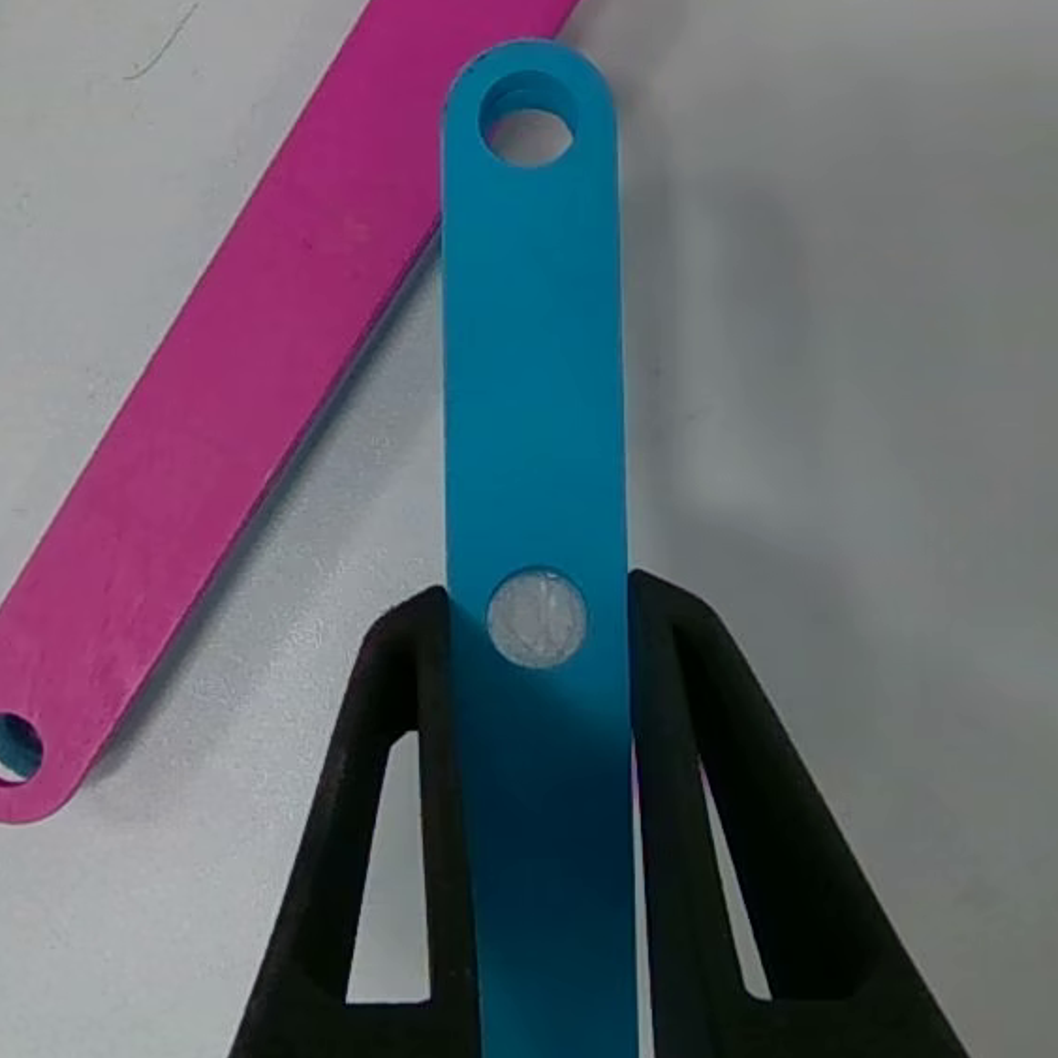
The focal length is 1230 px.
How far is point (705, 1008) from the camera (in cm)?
8.8
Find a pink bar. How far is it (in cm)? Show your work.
Location: (205, 421)
Endpoints: (167, 332), (314, 422)
Apparent span = √((314 − 167)² + (422 − 332)²) = 172 px
Actual span ≈ 2.0 cm
Depth = focal length × actual span / apparent span = 1230 × 2.0 / 172 = 14.3 cm
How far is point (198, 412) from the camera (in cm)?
14.5
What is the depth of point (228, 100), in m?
0.152
